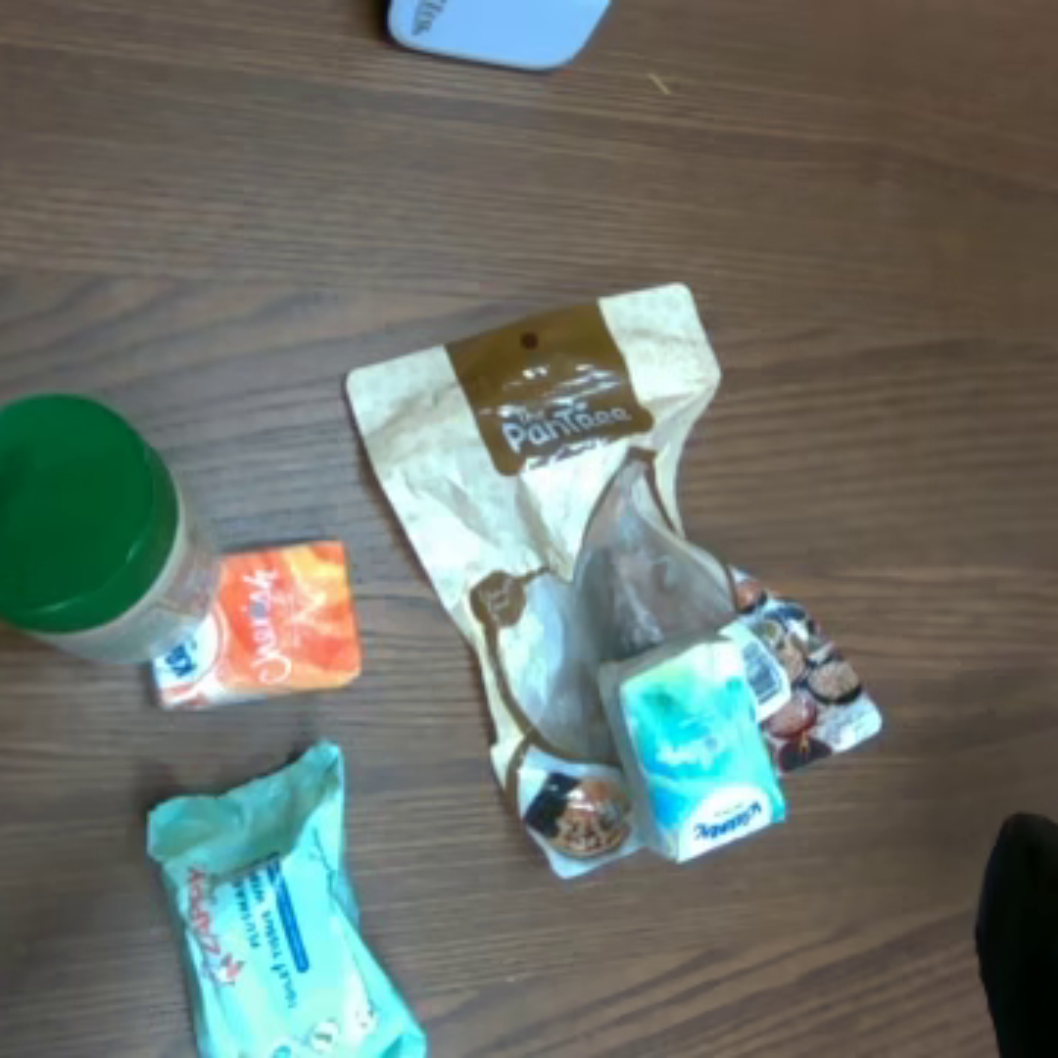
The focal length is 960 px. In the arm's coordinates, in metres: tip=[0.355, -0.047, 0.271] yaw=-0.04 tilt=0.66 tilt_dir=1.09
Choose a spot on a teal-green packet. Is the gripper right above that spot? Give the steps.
Teal-green packet: pixel (298, 997)
Spot straight below the gripper: (196, 713)
Error right in the image ≈ 0.039 m
Error up in the image ≈ -0.099 m
Image right, in the arm's axes = (cos(yaw), sin(yaw)) = (cos(-0.04), sin(-0.04)) = (0.999, -0.040)
Image up, in the arm's axes = (-sin(yaw), cos(yaw)) = (0.040, 0.999)
Move = error right * image right + error up * image up = 0.039 * (0.999, -0.040) + (-0.099) * (0.040, 0.999) = (0.035, -0.100) m
New position = tip + move = (0.355, -0.047) + (0.035, -0.100) = (0.390, -0.147) m
Length of the move = sqrt(0.035^2 + (-0.100)^2) = 0.106 m
Lined up (within 0.02 m)? 0.106 >= 0.02, so no
